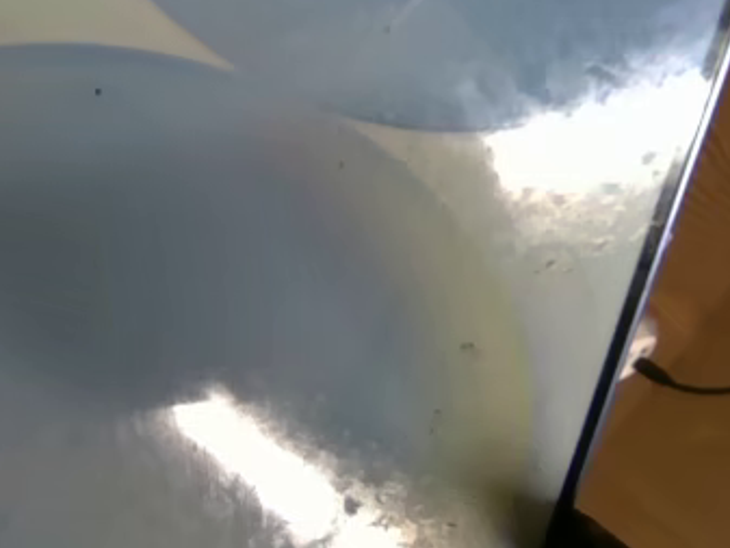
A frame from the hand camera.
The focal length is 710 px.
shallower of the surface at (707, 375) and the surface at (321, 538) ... The surface at (321, 538).
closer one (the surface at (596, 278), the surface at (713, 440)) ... The surface at (596, 278).
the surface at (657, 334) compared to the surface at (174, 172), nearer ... The surface at (174, 172).
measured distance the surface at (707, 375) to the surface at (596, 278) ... 866mm.
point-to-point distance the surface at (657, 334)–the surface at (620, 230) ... 740mm.
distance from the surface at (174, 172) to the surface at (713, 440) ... 901mm.
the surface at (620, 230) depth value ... 79mm.
